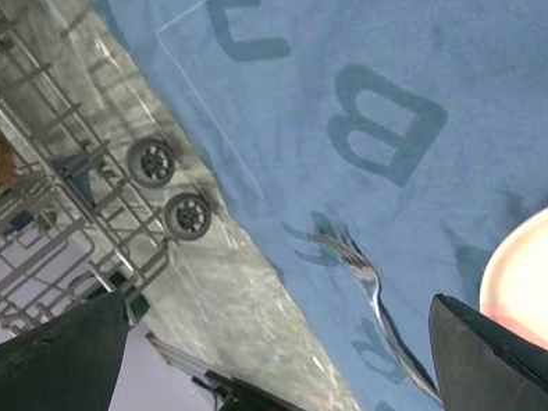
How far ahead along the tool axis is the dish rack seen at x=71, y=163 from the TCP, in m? 0.178 metres
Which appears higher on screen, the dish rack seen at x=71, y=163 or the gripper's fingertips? the dish rack seen at x=71, y=163
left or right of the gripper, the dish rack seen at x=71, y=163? left
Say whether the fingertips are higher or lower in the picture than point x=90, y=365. higher
